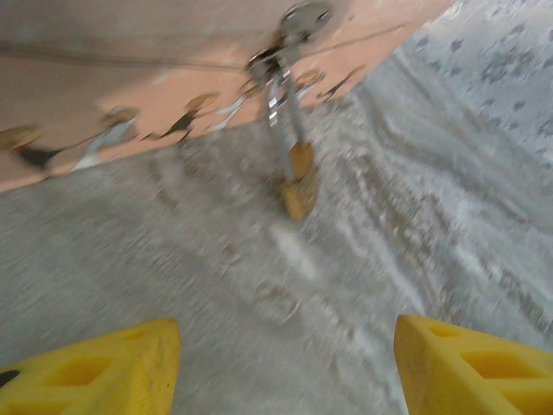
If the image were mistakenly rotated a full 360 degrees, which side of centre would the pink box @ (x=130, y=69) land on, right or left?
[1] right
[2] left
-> 2
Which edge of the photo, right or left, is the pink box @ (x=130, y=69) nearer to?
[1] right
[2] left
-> 2
